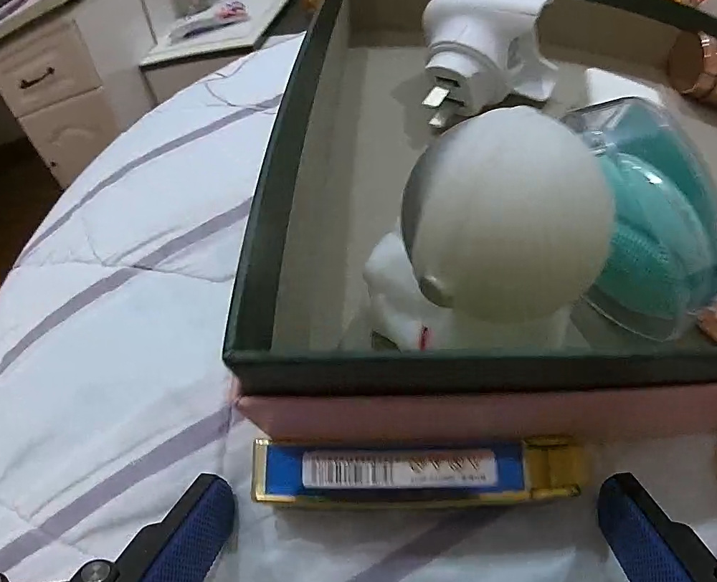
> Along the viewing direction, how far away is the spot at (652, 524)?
7 cm
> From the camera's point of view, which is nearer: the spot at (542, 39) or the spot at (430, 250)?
the spot at (430, 250)
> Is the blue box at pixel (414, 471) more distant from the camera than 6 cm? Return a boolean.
true
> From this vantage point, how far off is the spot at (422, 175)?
8 cm
